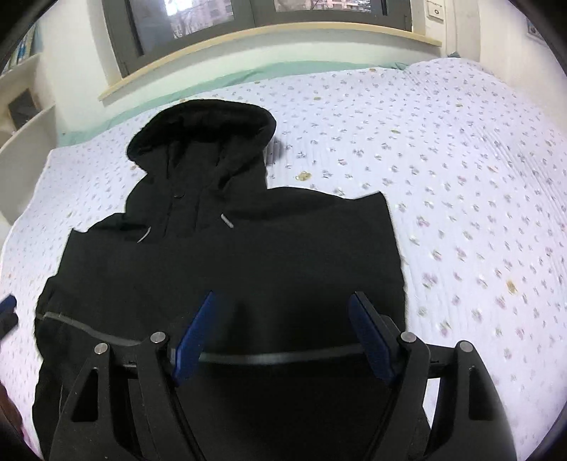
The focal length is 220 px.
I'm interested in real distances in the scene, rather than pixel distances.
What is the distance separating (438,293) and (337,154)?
10.66 inches

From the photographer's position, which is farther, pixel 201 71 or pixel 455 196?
pixel 201 71

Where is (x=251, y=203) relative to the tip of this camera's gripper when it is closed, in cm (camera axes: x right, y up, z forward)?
(-4.1, 7.6, 13.5)

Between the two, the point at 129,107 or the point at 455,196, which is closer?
the point at 455,196

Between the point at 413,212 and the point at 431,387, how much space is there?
0.219m

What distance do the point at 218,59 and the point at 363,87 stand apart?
0.502 meters

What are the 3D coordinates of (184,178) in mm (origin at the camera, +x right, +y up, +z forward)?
(-162, 93, 321)

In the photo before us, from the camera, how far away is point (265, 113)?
31.2 centimetres

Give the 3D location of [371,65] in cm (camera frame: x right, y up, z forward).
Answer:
(32.7, 62.8, 57.4)

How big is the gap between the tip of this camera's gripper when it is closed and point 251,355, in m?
0.059

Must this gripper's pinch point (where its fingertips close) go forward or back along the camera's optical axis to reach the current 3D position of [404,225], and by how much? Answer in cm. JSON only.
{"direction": "forward", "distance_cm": 12.1}

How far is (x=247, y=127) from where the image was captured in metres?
0.340

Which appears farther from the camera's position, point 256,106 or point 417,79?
point 417,79

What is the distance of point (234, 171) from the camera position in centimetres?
31.1

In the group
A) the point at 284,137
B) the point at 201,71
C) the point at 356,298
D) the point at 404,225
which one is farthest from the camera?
the point at 201,71

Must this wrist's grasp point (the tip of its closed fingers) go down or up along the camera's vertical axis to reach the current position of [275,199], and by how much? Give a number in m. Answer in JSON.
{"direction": "up", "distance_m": 0.079}

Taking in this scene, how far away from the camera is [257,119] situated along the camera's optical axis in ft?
1.066

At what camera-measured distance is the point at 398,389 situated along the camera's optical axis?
4.7 centimetres

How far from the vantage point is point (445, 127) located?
13.90 inches

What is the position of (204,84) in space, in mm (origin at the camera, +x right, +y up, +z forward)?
(-282, 539, 609)

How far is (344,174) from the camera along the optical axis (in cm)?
32.2

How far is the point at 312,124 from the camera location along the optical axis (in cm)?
41.7

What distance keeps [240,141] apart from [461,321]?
419 mm

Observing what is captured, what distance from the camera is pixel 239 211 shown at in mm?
262

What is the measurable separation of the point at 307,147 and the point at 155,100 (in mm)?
712

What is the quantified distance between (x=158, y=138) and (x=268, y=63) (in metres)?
0.519

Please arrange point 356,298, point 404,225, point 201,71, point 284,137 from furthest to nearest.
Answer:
point 201,71, point 284,137, point 404,225, point 356,298
